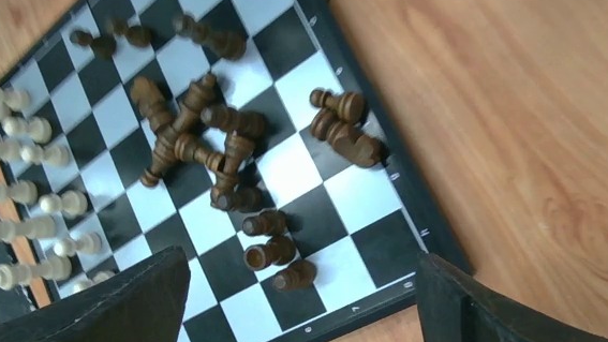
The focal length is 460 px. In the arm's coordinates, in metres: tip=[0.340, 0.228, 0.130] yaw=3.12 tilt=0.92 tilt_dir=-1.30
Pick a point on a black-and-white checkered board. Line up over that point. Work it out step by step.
Black-and-white checkered board: pixel (251, 324)
Going straight down, the gripper lands at: (375, 237)
Error right in the image ≈ -0.077 m
Error up in the image ≈ -0.054 m
Image right, in the arm's axes = (cos(yaw), sin(yaw)) = (cos(3.12), sin(3.12)) = (-1.000, 0.022)
Image up, in the arm's axes = (-sin(yaw), cos(yaw)) = (-0.022, -1.000)
Move = error right × image right + error up × image up = -0.077 × (-1.000, 0.022) + (-0.054) × (-0.022, -1.000) = (0.078, 0.052) m
Target = tip + move = (0.340, 0.228) + (0.078, 0.052) = (0.418, 0.280) m
Distance to move = √(0.078² + 0.052²) = 0.094 m
Lined up before moving (within 0.02 m)? 0.094 ≥ 0.02, so no
